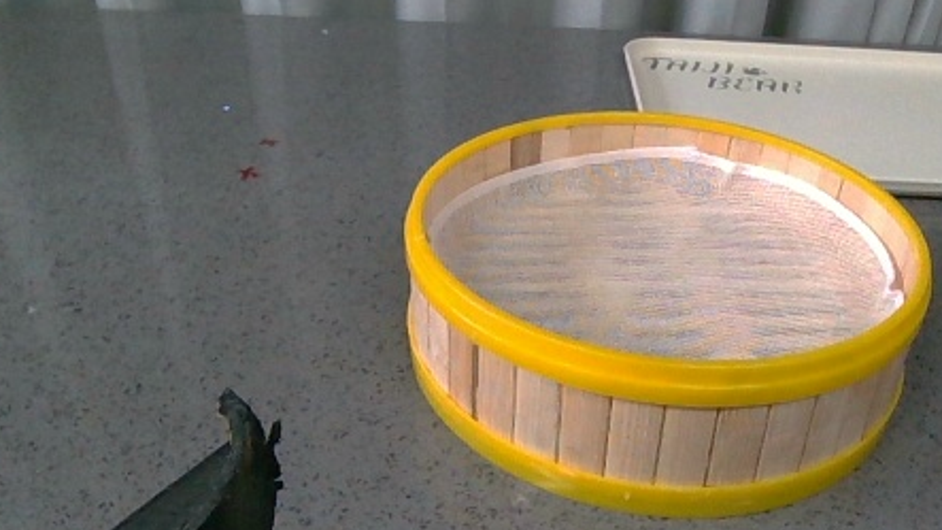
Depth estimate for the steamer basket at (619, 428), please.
Approximately 282 millimetres
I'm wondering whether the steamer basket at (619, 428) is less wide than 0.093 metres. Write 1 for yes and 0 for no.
0
